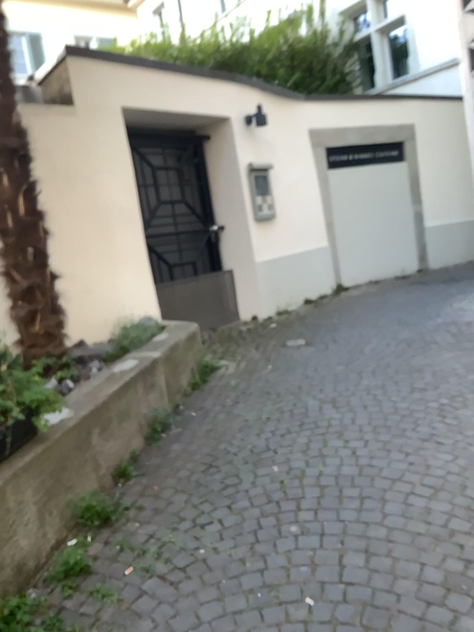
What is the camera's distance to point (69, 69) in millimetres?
4184

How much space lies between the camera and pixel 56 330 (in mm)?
3291

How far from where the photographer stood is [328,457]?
256 centimetres

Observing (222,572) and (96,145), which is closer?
(222,572)

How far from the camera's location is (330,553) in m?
1.87

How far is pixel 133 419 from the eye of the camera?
115 inches

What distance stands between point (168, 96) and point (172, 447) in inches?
129

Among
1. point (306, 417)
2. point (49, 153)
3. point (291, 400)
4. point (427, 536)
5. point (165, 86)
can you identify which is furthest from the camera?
point (165, 86)

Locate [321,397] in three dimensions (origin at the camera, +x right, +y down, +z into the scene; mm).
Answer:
(534, 555, 3352)

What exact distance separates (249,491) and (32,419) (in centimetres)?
97

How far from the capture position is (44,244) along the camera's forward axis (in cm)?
321

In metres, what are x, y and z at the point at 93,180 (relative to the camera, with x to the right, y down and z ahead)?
(-1.13, -1.03, 4.25)

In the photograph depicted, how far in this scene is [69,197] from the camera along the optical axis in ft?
13.5

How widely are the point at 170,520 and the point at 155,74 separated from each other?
154 inches

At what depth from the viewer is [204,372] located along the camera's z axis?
3945mm

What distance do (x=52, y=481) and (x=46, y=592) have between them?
406 mm

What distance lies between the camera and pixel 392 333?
4.54 metres

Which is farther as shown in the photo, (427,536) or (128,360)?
(128,360)

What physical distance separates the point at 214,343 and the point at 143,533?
9.24 feet

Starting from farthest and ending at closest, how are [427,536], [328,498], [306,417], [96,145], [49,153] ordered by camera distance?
[96,145], [49,153], [306,417], [328,498], [427,536]

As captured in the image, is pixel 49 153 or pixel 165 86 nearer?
pixel 49 153

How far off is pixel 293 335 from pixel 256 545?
3.04 meters

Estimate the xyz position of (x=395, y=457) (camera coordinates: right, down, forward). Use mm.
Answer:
(739, 686, 2480)
